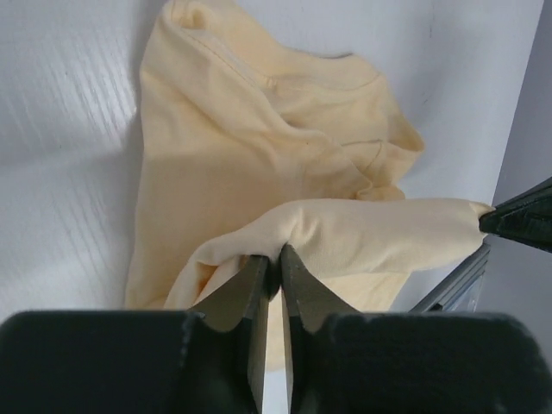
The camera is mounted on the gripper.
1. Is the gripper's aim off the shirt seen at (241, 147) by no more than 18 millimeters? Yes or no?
no
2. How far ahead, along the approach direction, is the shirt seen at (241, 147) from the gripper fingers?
93 millimeters
